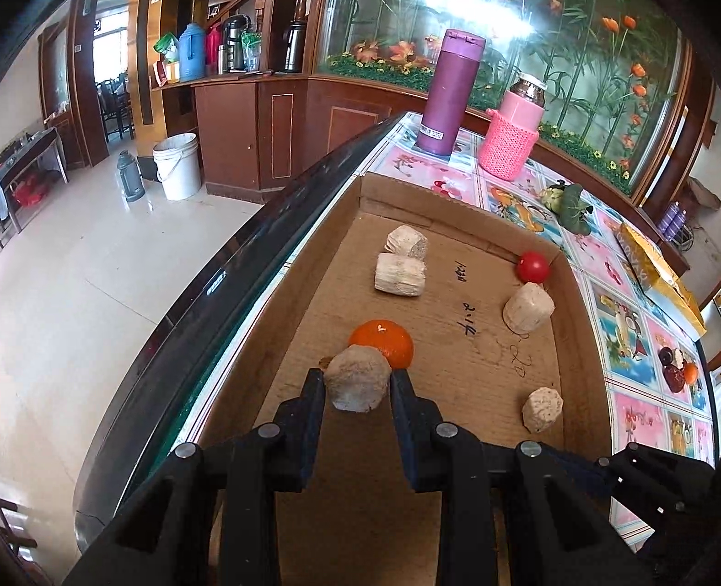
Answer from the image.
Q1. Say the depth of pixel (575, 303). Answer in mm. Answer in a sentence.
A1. The estimated depth of pixel (575, 303) from the camera is 183 mm.

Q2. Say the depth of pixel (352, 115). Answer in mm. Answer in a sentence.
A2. The estimated depth of pixel (352, 115) from the camera is 1140 mm.

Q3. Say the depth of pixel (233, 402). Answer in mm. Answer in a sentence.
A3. The estimated depth of pixel (233, 402) from the camera is 106 mm.

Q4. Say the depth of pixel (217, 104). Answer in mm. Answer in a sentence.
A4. The estimated depth of pixel (217, 104) from the camera is 1061 mm.

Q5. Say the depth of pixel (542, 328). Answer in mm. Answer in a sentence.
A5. The estimated depth of pixel (542, 328) from the camera is 197 mm.

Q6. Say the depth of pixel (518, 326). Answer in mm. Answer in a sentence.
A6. The estimated depth of pixel (518, 326) from the camera is 180 mm.

